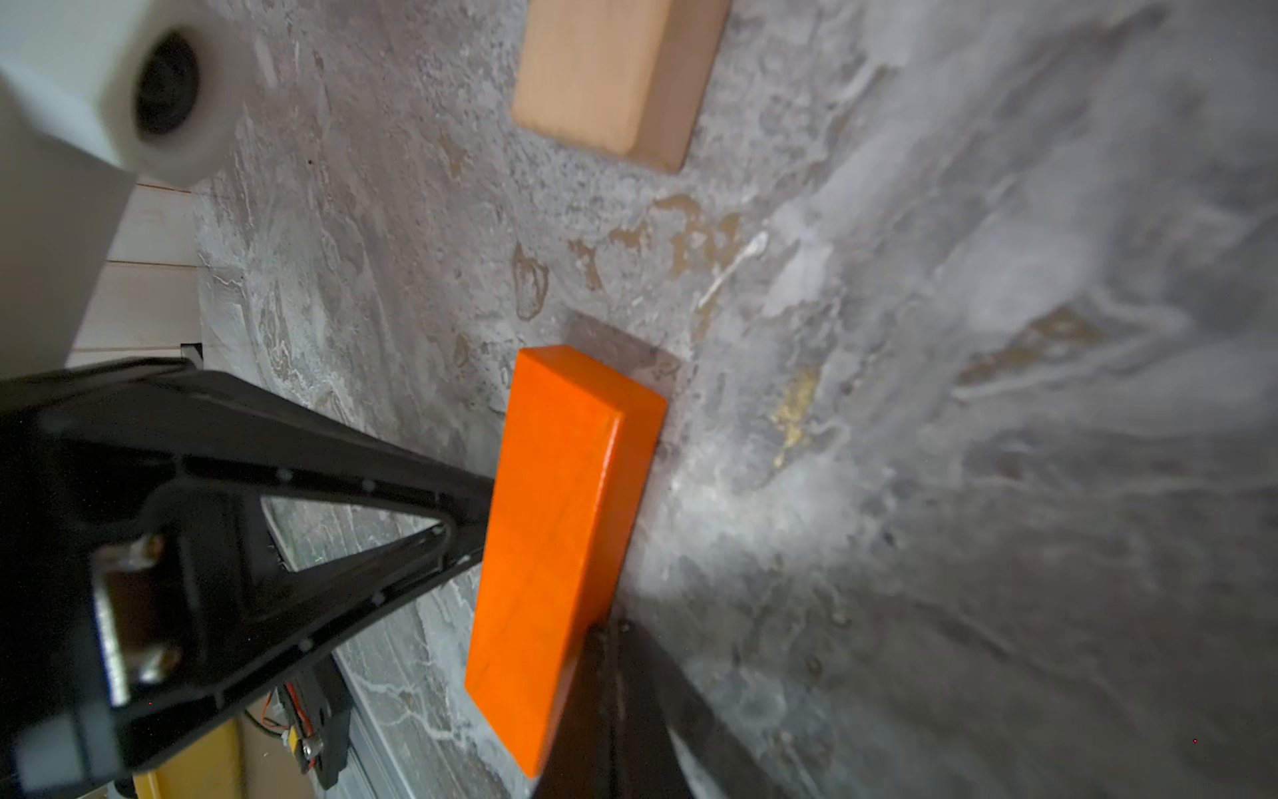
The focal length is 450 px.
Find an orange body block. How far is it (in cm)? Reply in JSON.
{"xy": [583, 417], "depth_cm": 7.6}
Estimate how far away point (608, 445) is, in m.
0.07
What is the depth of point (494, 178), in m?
0.11
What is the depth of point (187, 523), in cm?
7.9
